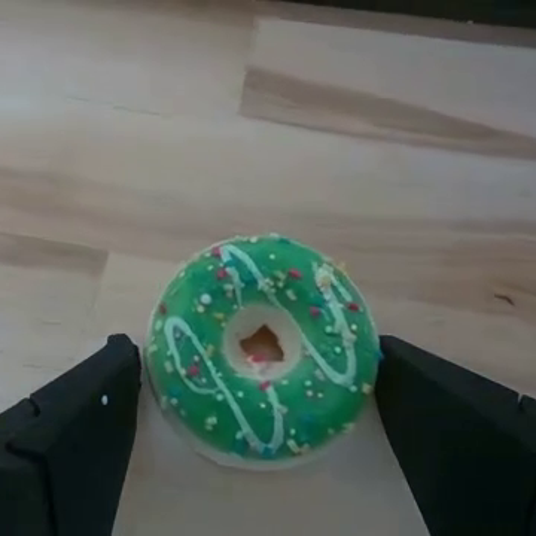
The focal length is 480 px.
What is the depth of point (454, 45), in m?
0.144
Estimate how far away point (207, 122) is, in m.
0.136
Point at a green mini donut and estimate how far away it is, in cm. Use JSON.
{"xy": [262, 410], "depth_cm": 9.1}
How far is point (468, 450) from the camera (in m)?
0.072
